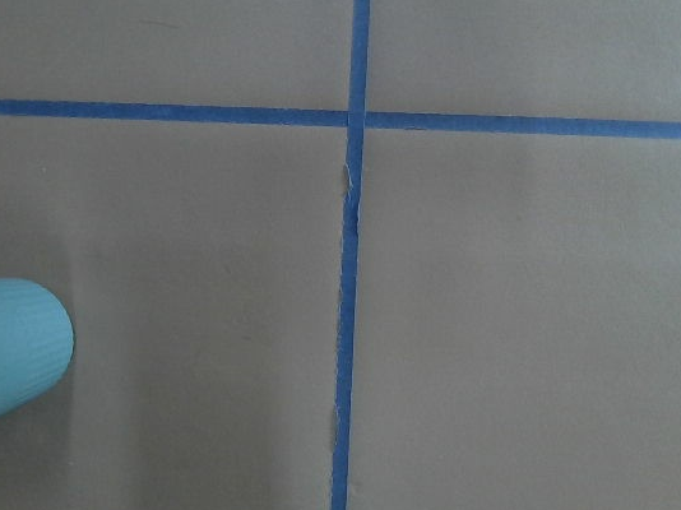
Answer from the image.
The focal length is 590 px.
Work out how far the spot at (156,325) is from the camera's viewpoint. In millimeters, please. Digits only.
367
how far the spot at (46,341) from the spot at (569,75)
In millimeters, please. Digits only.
347
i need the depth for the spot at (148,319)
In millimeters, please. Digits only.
367
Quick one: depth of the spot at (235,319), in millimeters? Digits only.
366
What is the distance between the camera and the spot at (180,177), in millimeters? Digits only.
367
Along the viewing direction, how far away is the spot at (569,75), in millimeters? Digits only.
361
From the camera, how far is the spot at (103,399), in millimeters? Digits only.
368
